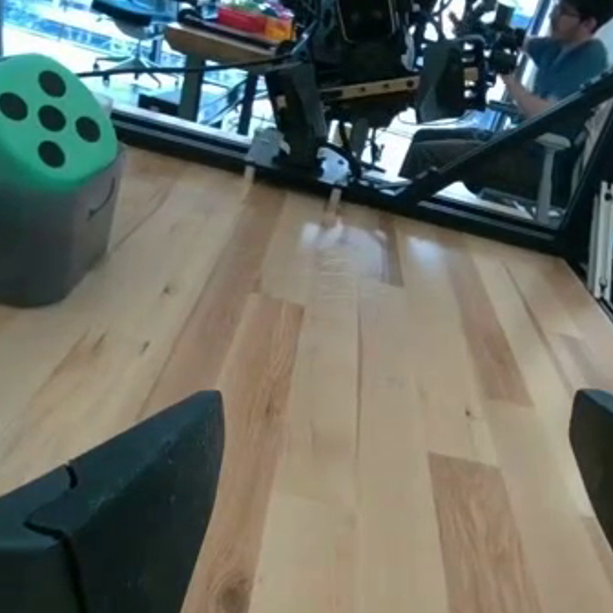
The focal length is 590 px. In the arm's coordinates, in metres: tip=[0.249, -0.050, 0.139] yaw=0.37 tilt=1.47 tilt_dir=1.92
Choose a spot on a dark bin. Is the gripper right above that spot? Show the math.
Dark bin: at (11, 247)
Spot straight below the gripper: below the image
Error right in the image ≈ -0.192 m
Error up in the image ≈ 0.232 m
Image right, in the arm's axes = (cos(yaw), sin(yaw)) = (cos(0.37), sin(0.37)) = (0.932, 0.362)
Image up, in the arm's axes = (-sin(yaw), cos(yaw)) = (-0.362, 0.932)
Move = error right · image right + error up · image up = -0.192 · (0.932, 0.362) + 0.232 · (-0.362, 0.932) = (-0.263, 0.147) m
New position = tip + move = (0.249, -0.050) + (-0.263, 0.147) = (-0.014, 0.097) m
Length of the move = √((-0.263)² + 0.147²) = 0.301 m
Lined up (within 0.02 m)? 0.301 ≥ 0.02, so no
